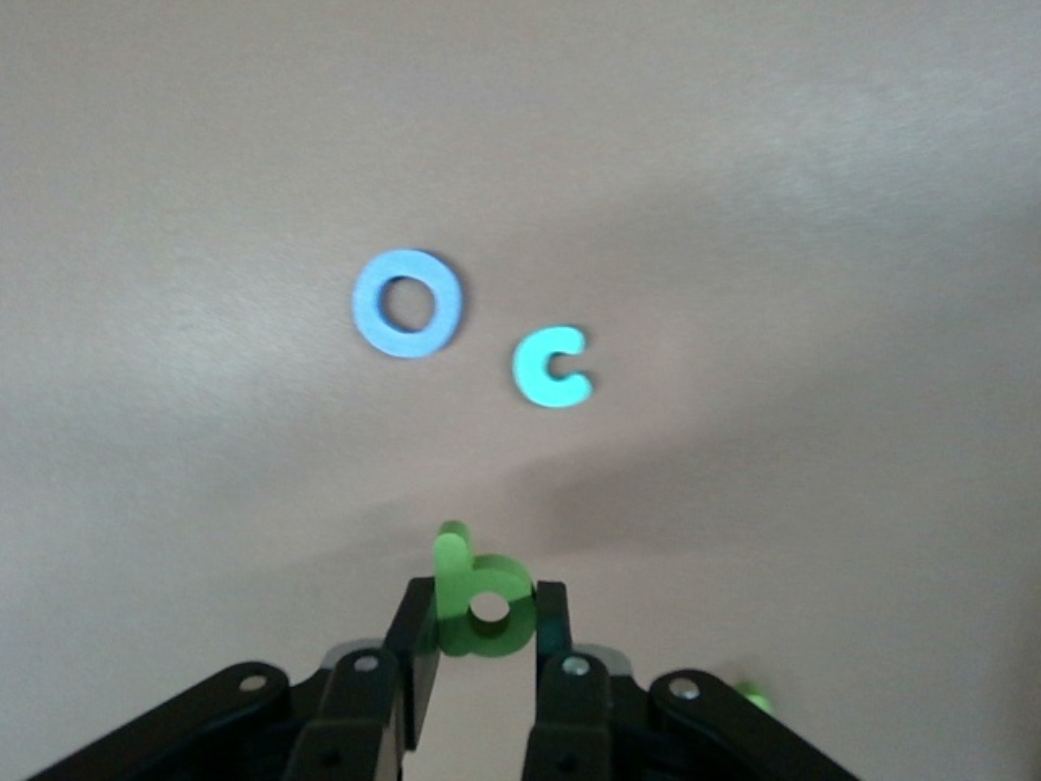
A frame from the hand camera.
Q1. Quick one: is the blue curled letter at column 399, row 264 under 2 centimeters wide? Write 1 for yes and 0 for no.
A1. 0

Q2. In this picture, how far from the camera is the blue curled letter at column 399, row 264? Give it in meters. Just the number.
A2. 0.190

